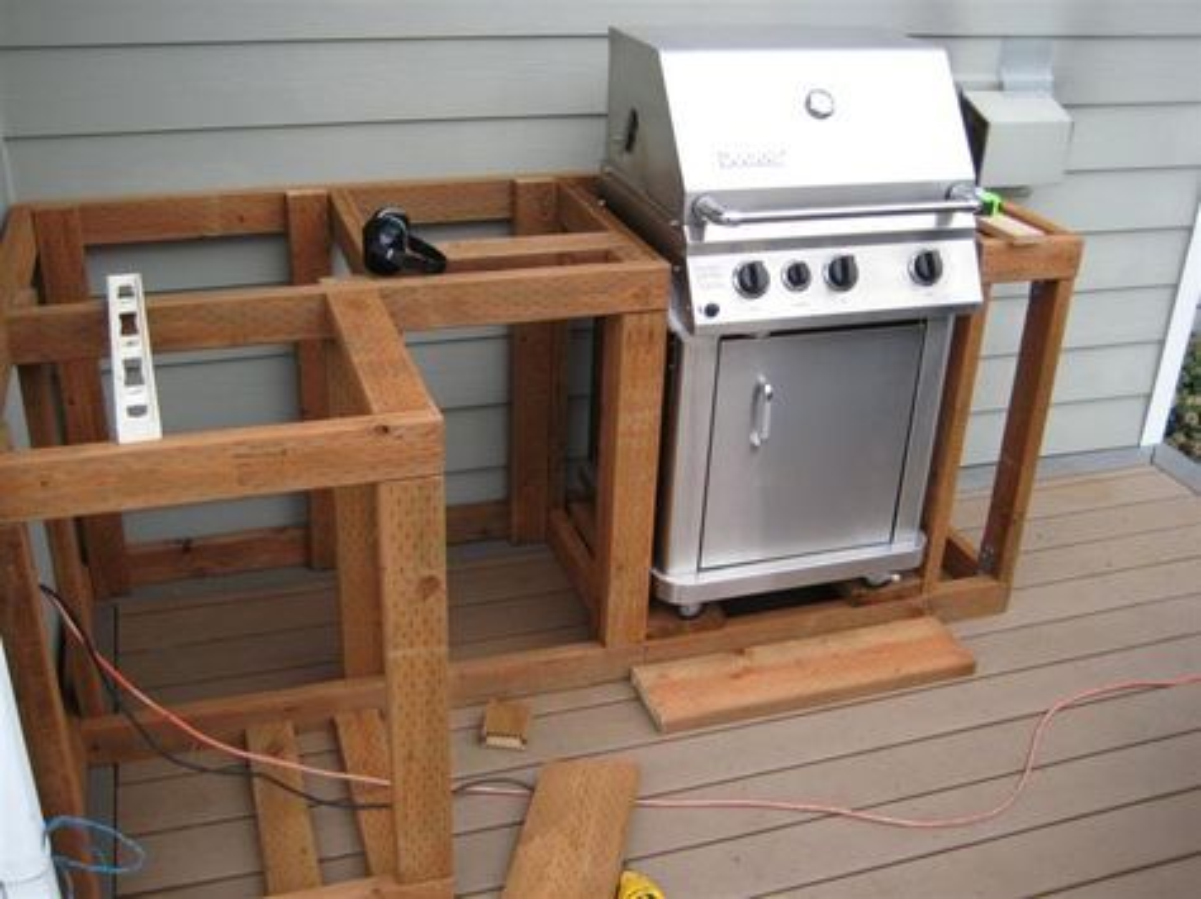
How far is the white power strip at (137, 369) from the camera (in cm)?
164.6
